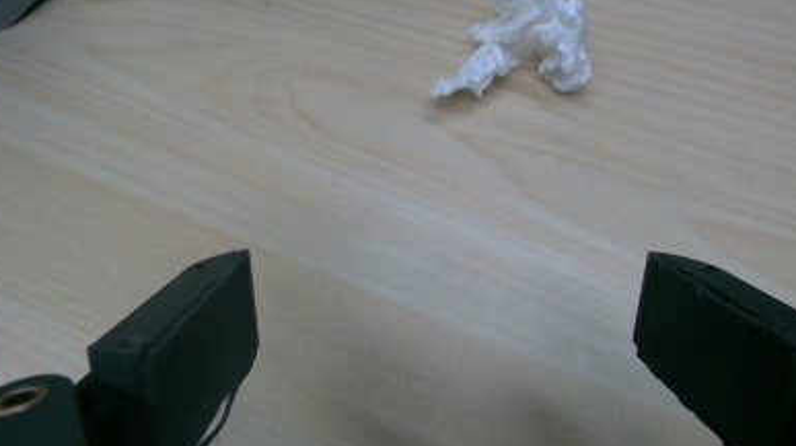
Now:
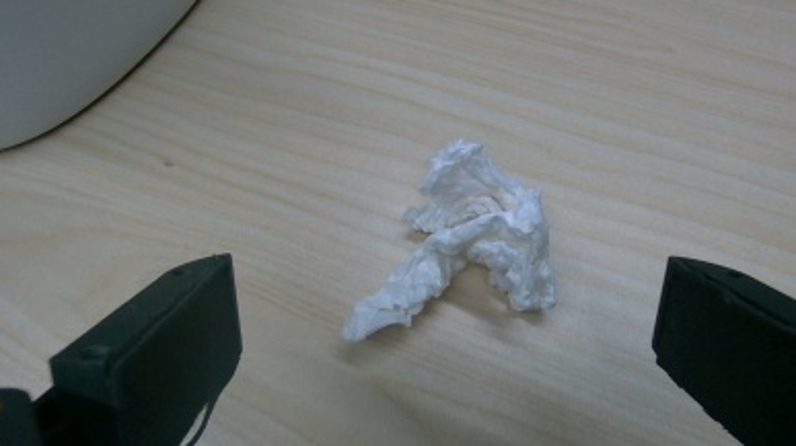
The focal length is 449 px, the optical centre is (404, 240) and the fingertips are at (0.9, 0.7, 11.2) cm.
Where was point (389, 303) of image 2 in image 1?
[465, 79]
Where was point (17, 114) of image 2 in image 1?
out of view
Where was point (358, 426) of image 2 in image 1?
[445, 159]
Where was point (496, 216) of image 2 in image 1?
[550, 5]
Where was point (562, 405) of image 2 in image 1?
[598, 150]
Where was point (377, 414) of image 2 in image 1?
[459, 152]
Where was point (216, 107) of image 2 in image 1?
out of view
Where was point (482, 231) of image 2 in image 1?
[540, 14]
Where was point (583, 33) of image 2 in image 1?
out of view
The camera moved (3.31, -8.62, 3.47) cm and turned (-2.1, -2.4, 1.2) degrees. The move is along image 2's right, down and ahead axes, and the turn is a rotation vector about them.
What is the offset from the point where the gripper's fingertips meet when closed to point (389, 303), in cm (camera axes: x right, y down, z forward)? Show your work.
In image 1: (465, 79)
Lens distortion: small
With the camera's turn undone = (465, 79) rotated by (2.1, 2.4, -1.2) degrees = (482, 58)
Disparity in y = 58 − 303 = -245 px
Pixels from centre = 58 − 240 = -182 px
Depth = (focal length × move down − pixels from centre × move ahead) / disparity = (449 × (-8.62) − (-182) × 3.47) / (-245) = (-3870.38 − (-631.54)) / (-245) = -3238.84 / (-245) = 13.2 cm
Right of the camera = (x − centre x) × depth / focal length = (389 − 404) × 13.2 / 449 = -0.4 cm
Down from the camera = (y − centre y) × depth / focal length = (303 − 240) × 13.2 / 449 = 1.9 cm
From the fingertips = (right, down, depth) − fingertips = (-0.4, 1.9, 13.2) − (0.9, 0.7, 11.2) = (-1.3, 1.2, 2.0) cm
Between the fingers? no
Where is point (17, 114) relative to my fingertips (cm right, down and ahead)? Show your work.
In image 1: out of view, so can't triangulate
Depth by eye ≈ 16.4 cm
Right of the camera ≈ -14.3 cm
Down from the camera ≈ -4.7 cm
From the fingertips = (right, down, depth) − fingertips = (-14.3, -4.7, 16.4) − (0.9, 0.7, 11.2) = (-15.2, -5.4, 5.2) cm
Between the fingers? no
